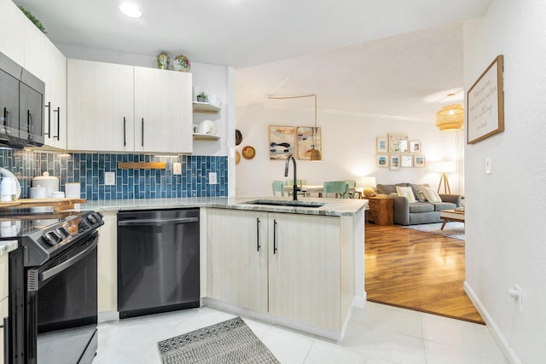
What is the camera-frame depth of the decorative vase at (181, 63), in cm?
266.8
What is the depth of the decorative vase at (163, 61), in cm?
264.5
